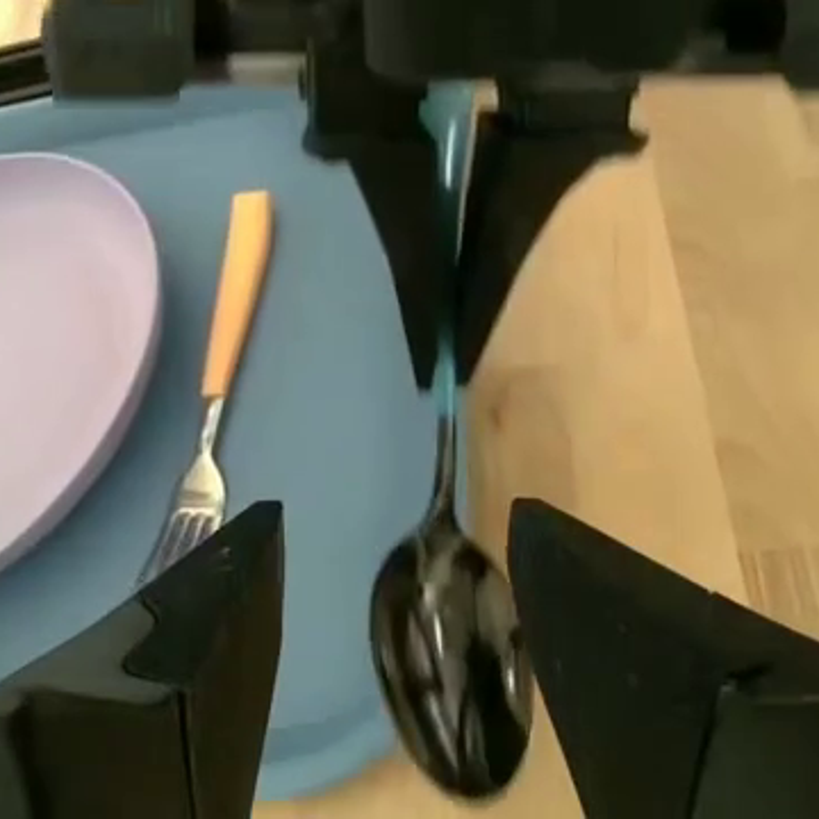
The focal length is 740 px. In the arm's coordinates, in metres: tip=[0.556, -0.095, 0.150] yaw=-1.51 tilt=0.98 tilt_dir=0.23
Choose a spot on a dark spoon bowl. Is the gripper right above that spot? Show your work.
Dark spoon bowl: pixel (449, 651)
Going straight down, the gripper lands at: (443, 645)
Error right in the image ~ 0.001 m
Error up in the image ~ -0.001 m
Image right, in the arm's axes = (cos(yaw), sin(yaw)) = (cos(-1.51), sin(-1.51)) = (0.061, -0.998)
Image up, in the arm's axes = (-sin(yaw), cos(yaw)) = (0.998, 0.061)
Move = error right * image right + error up * image up = 0.001 * (0.061, -0.998) + (-0.001) * (0.998, 0.061) = (-0.001, -0.001) m
Target = tip + move = (0.556, -0.095) + (-0.001, -0.001) = (0.555, -0.096) m
Distance to move = sqrt((-0.001)**2 + (-0.001)**2) = 0.001 m
Lined up (within 0.02 m)? 0.001 < 0.02, so yes
